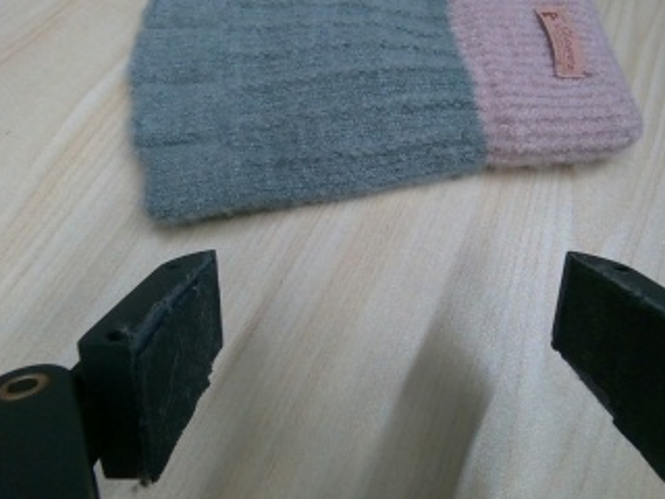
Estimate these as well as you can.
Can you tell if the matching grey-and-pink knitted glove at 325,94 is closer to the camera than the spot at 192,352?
Nope.
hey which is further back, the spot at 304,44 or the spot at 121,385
The spot at 304,44, I'd say.
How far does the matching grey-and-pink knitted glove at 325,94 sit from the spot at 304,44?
2.2 cm or so.
